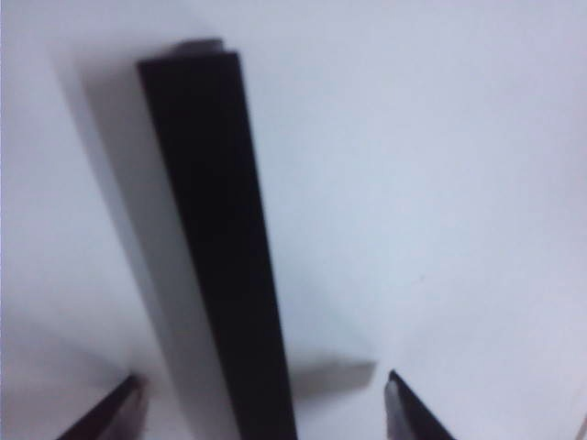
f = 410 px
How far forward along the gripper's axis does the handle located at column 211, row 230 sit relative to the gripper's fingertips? Looks like 0.8 centimetres.
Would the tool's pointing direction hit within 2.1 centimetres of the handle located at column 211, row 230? No.
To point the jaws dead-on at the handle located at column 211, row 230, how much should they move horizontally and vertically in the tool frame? It's 0.9 centimetres left and 3.7 centimetres up.
